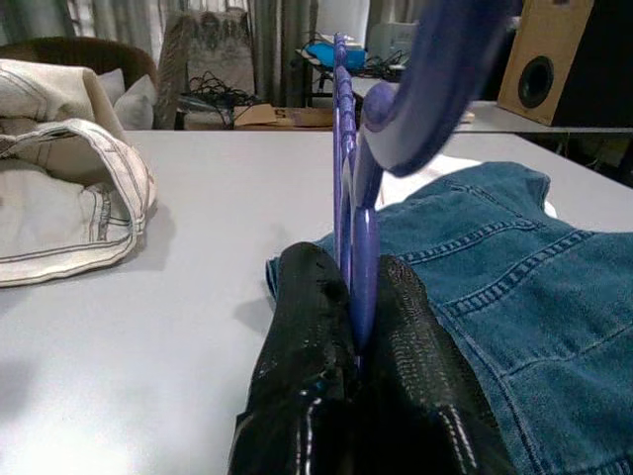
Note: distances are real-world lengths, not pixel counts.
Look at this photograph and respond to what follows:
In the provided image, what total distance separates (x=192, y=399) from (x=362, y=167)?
206 mm

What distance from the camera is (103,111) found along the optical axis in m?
0.410

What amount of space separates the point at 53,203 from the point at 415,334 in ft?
1.194

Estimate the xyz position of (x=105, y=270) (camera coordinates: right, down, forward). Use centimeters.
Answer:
(-17.1, 2.6, 33.1)

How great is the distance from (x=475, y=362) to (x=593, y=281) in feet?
0.328

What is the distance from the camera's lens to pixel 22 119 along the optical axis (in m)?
0.338

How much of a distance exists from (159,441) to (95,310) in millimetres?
124

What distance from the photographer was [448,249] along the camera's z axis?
0.296m

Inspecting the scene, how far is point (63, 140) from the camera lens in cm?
33.1

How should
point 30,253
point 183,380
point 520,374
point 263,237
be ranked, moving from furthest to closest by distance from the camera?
1. point 263,237
2. point 30,253
3. point 183,380
4. point 520,374

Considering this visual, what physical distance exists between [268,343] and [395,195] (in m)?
0.393

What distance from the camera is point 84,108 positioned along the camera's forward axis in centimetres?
38.4

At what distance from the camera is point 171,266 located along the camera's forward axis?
1.111ft

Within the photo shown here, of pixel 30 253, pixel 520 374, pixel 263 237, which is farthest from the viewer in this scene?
pixel 263 237

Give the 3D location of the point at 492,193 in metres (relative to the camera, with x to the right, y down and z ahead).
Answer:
(0.165, -0.042, 0.369)

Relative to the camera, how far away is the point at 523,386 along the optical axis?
173 millimetres

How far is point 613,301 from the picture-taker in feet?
0.686

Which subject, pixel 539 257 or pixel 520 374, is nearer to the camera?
pixel 520 374

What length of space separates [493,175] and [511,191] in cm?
4.4

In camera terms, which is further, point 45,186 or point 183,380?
point 45,186

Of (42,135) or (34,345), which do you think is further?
(42,135)

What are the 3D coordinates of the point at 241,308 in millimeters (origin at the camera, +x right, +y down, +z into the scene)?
(-53, 51, 298)

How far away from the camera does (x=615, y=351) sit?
193mm
